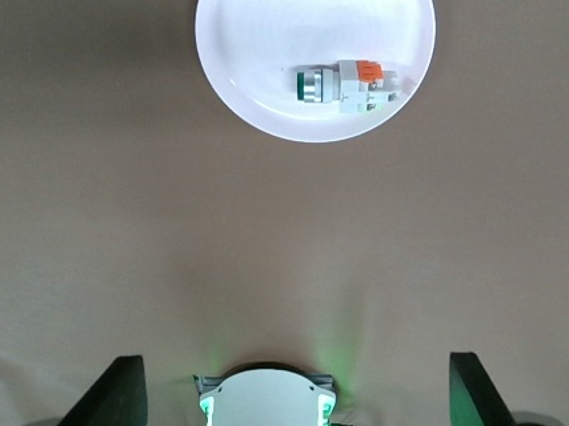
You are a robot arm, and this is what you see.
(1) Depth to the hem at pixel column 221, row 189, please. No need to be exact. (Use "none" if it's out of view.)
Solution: none
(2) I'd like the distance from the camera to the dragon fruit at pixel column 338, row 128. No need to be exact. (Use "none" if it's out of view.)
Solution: none
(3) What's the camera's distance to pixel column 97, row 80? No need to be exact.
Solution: 17 in
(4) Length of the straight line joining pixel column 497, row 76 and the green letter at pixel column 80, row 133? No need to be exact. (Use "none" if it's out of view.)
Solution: none
